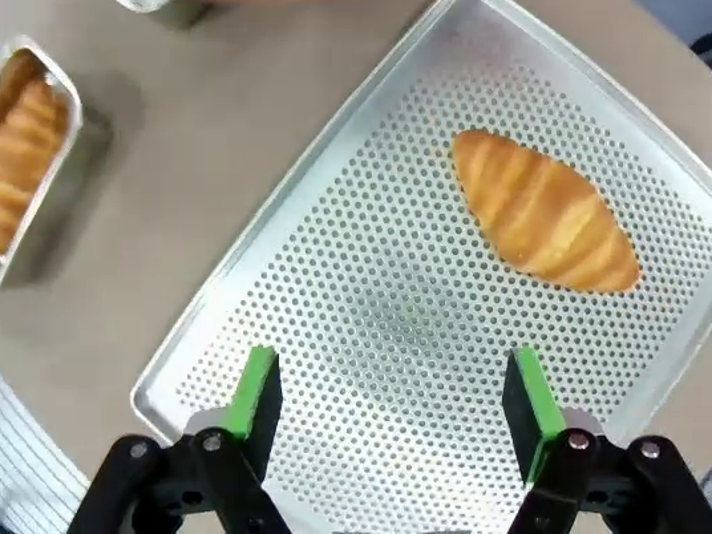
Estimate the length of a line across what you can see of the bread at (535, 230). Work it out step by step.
Real span ~ 7.0 cm
Endpoints: (516, 269), (567, 167)
Apparent span = sqrt((567 - 516)**2 + (269 - 167)**2) = 114 px
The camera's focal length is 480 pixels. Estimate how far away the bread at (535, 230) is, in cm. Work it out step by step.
Depth = focal length * real span / apparent span = 480 * 7.0 / 114 = 29.5 cm
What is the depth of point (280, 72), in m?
0.33
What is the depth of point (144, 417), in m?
0.30
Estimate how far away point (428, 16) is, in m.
0.32
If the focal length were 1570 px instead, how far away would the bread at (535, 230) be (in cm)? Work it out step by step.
Depth = focal length * real span / apparent span = 1570 * 7.0 / 114 = 96.4 cm
